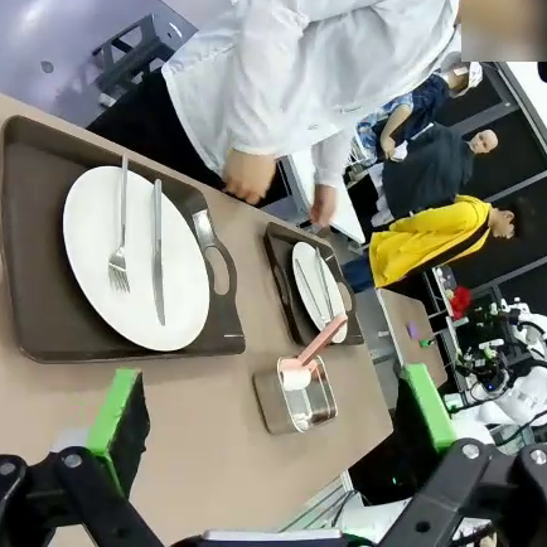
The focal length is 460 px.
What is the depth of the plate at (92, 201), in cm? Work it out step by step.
Actual size ≈ 25.1 cm
Edges: (91, 170), (180, 348)
Size in the image = √((180 - 91)² + (348 - 170)²) = 199 px
Depth = focal length · actual size / size in the image = 460 · 25.1 / 199 = 58.0 cm
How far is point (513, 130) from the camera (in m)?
3.548
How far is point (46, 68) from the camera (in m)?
1.775
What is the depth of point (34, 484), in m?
0.094
